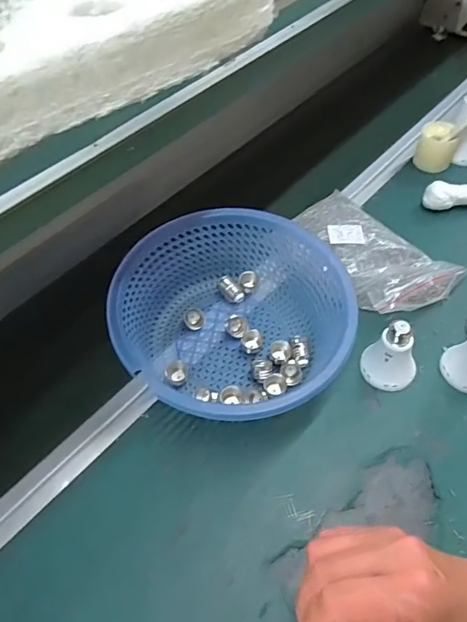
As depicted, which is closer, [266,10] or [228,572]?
[266,10]

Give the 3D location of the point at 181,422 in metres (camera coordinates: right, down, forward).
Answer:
(-0.061, 0.132, 0.558)

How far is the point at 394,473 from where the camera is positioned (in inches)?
20.32

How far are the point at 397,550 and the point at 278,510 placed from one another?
0.27 metres

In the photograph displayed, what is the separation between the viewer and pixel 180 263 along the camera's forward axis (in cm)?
62.9

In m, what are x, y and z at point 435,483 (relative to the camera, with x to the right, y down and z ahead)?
(0.217, 0.185, 0.508)

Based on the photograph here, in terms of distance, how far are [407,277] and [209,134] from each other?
44.4cm

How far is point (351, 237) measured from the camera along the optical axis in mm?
675

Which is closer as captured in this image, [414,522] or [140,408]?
[414,522]

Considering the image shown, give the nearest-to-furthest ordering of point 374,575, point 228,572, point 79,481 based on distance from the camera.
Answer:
point 374,575
point 228,572
point 79,481

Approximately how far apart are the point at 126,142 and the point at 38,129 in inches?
30.97

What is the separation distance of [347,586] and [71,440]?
15.80 inches

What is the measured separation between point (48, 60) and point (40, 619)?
477 mm

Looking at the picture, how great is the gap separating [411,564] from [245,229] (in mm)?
461

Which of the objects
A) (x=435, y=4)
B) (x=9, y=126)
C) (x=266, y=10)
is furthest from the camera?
(x=435, y=4)

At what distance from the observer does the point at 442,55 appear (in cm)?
109.4

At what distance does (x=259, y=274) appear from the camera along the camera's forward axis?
66.1 centimetres

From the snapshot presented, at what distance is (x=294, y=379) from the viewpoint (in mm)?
578

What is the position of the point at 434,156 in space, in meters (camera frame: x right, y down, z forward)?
(0.343, -0.264, 0.807)

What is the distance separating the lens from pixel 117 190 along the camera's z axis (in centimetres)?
72.8

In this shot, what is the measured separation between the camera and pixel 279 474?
51.6cm

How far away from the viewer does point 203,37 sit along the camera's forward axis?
0.24 m

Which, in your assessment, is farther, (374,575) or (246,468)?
(246,468)
